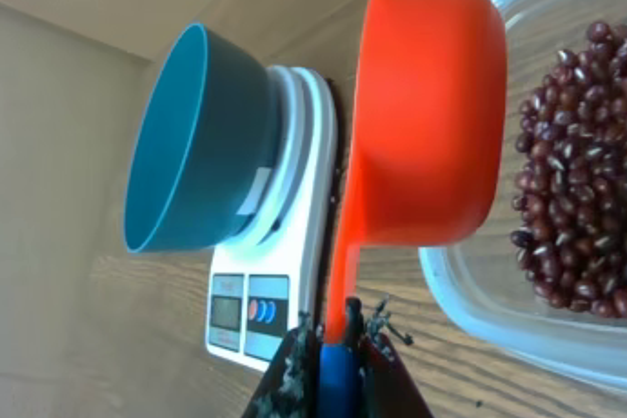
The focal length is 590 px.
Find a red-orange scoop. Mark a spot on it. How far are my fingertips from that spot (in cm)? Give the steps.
Where the fingertips would meet: at (353, 361), depth ≈ 9.5 cm
Red-orange scoop: at (429, 71), depth ≈ 11.1 cm
Ahead = object depth − fingertip depth = 11.1 − 9.5 = 1.6 cm
Right of the fingertips ≈ 1.4 cm
Down from the fingertips ≈ -4.9 cm
Straight-line distance = √(ahead² + right² + down²) = √(1.6² + 1.4² + (-4.9)²) = 5.3 cm
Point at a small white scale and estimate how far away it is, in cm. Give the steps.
Position in the image: (264, 266)
Edges: (247, 364), (303, 69)
Apparent span = √((303 − 247)² + (364 − 69)²) = 300 px
Real span ≈ 21.0 cm
Depth = focal length × real span / apparent span = 590 × 21.0 / 300 = 41.3 cm
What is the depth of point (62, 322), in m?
1.076
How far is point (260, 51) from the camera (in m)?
0.612
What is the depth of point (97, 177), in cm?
112.8
